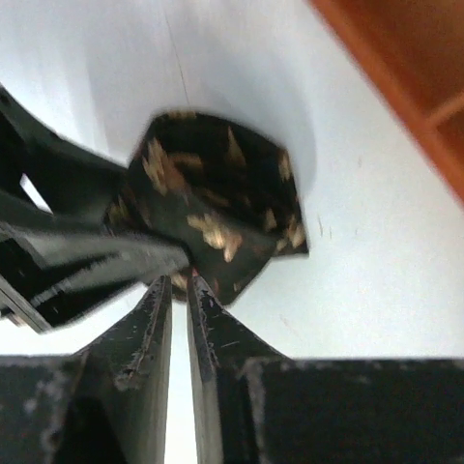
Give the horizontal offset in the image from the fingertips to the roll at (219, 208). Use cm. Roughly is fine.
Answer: Around 2 cm to the right.
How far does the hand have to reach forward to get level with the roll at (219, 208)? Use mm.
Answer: The roll at (219, 208): 49 mm.
